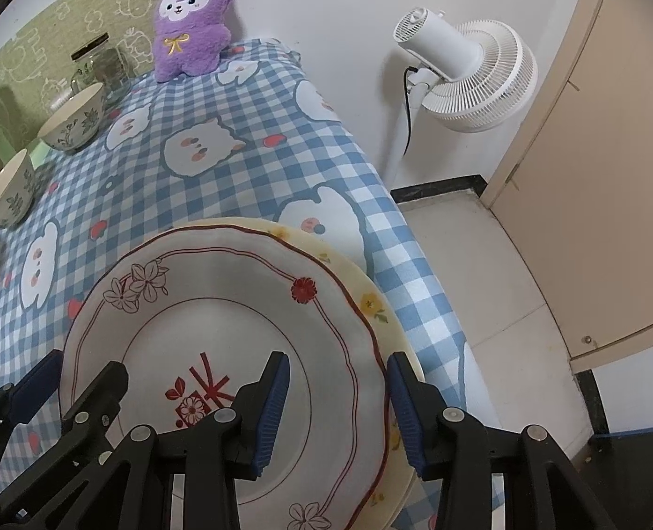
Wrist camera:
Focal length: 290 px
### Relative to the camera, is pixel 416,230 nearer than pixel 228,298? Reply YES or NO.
NO

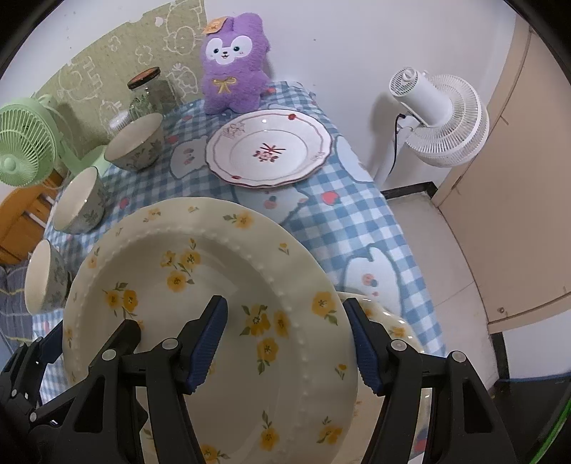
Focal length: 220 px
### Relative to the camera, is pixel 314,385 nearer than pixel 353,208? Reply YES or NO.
YES

